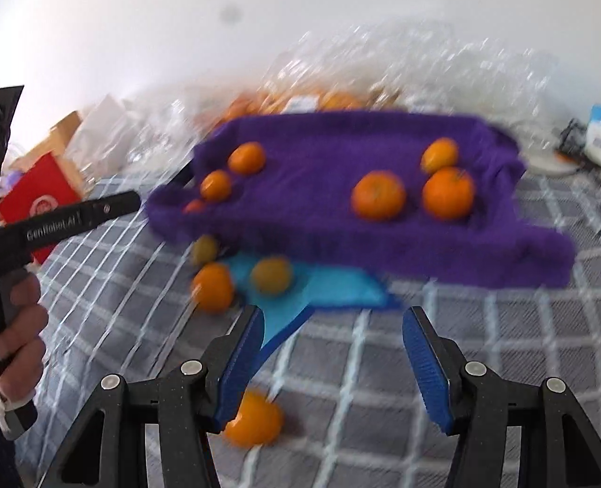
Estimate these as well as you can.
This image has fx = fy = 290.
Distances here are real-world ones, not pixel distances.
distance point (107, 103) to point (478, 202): 27.4 in.
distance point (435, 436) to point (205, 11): 26.6 in.
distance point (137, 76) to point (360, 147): 24.7 in.
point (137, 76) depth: 21.9 in.
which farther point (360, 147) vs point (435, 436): Point (360, 147).
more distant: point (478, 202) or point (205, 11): Point (205, 11).
